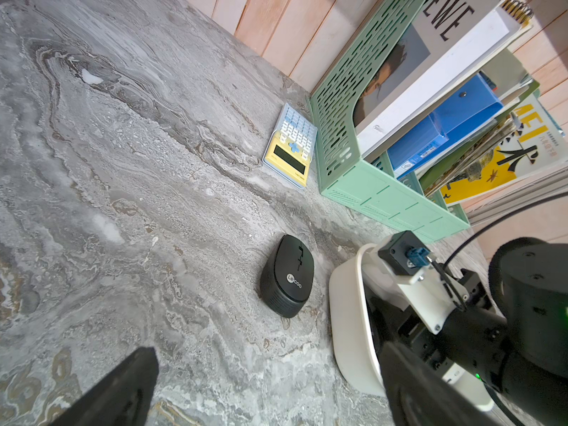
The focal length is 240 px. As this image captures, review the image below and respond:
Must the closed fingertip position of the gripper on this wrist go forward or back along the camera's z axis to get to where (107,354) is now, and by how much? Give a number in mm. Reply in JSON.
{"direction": "forward", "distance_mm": 72}

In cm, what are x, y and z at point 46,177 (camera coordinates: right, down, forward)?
(-20.4, -2.9, 19.2)

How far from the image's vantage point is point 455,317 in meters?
0.227

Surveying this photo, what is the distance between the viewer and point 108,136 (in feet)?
0.784

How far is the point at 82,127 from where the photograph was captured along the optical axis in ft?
0.748

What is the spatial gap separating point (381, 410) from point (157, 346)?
0.864ft

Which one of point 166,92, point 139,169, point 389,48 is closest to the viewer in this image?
point 139,169

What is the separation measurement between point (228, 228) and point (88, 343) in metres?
0.153

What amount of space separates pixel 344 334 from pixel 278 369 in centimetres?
8.0

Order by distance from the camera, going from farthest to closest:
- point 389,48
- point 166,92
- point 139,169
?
point 389,48, point 166,92, point 139,169

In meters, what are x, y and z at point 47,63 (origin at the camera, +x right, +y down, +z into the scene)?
(-0.248, -0.147, 0.236)

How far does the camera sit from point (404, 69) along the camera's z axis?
337 millimetres

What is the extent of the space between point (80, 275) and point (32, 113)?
154 millimetres

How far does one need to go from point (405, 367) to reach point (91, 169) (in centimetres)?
27.5

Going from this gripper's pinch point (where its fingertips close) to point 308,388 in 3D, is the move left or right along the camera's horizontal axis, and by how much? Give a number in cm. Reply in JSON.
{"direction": "right", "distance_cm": 3.0}

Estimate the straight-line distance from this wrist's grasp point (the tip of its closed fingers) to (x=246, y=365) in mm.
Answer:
152

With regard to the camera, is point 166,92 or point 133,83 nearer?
point 133,83

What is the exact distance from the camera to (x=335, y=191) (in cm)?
39.9

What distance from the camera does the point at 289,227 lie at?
1.083ft

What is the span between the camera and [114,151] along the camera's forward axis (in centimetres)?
23.6

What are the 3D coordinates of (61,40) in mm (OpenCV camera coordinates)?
(-252, -183, 257)

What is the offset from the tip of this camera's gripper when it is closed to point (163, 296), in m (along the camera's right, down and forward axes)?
(-0.101, 0.017, 0.110)

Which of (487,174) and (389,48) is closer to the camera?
(389,48)

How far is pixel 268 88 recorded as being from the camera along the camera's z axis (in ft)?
1.522

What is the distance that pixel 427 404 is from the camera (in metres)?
0.072

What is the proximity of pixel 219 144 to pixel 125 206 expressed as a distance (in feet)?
0.487

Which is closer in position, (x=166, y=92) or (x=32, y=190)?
(x=32, y=190)
